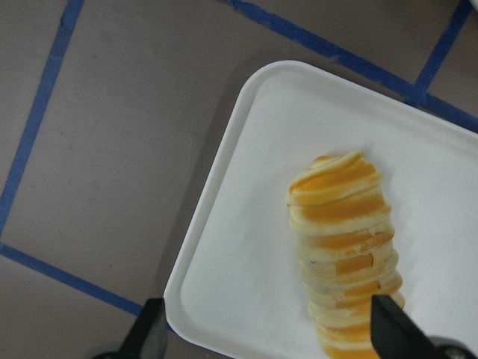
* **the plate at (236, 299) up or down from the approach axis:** down
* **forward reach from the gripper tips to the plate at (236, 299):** 10.6 centimeters
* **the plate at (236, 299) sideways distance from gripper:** left by 1.5 centimeters
